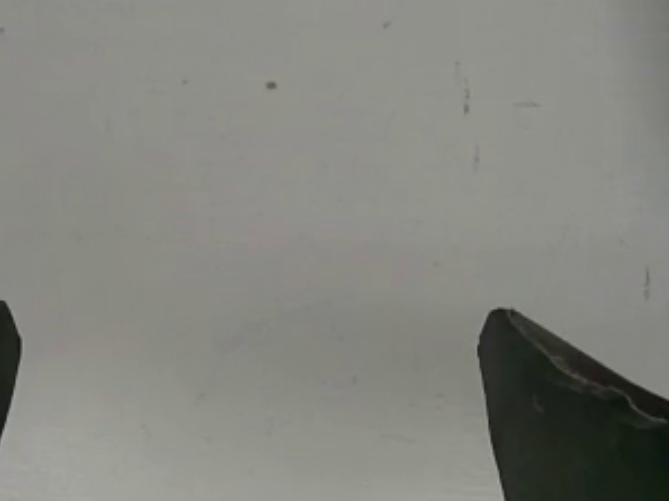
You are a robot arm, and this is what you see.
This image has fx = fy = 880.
From where the picture was taken, point <190, 237> is about 47 centimeters away.
Point <460, 470> is at a depth of 39 centimeters.
The distance from point <395, 130> to point <460, 470> is 18 centimeters.
The distance between the lens and point <141, 237> is 48 centimeters.
The distance from the camera to point <355, 404> is 42 centimeters.
